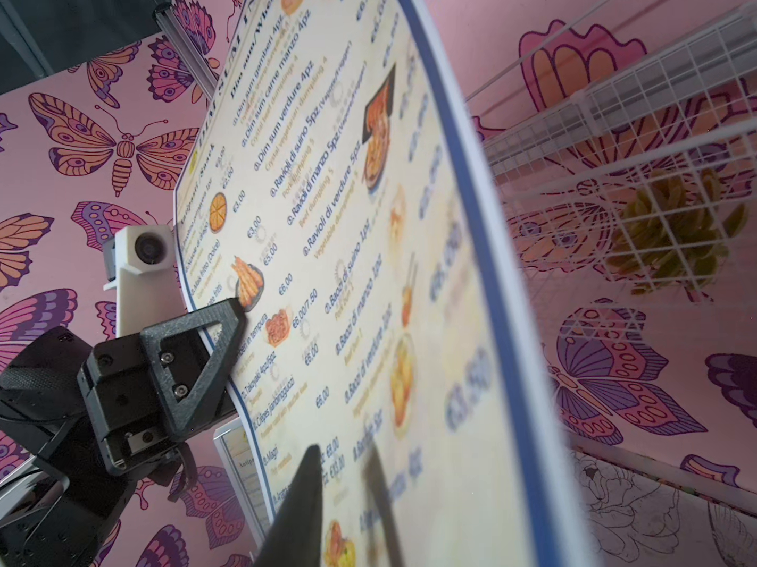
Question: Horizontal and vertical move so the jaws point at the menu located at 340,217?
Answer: Move 5 millimetres left and 44 millimetres up.

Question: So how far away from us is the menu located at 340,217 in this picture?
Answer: That's 129 millimetres.

